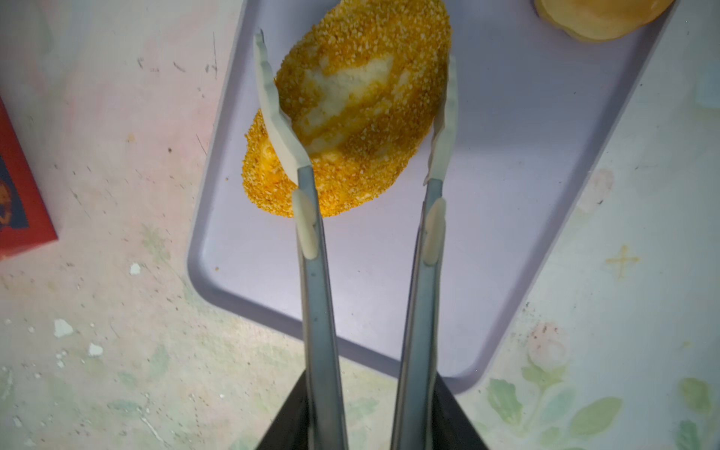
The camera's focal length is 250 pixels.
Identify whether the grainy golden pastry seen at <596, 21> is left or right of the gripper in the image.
I'm going with right.
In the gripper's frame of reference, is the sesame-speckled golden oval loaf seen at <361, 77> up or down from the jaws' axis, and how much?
The up/down offset of the sesame-speckled golden oval loaf seen at <361, 77> from the tool axis, in the end effector's frame, is 9.7 centimetres up.
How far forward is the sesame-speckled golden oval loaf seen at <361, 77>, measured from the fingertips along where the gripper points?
The sesame-speckled golden oval loaf seen at <361, 77> is 8.5 centimetres ahead.
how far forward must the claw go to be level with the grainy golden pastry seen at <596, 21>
About 13.3 centimetres along the axis.
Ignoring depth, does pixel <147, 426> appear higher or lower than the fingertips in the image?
In the image, pixel <147, 426> appears lower than the fingertips.
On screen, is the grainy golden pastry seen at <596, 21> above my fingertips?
Yes.
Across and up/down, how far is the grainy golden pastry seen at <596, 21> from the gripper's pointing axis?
The in-plane displacement from the gripper axis to the grainy golden pastry seen at <596, 21> amounts to 14.4 centimetres right and 12.8 centimetres up.
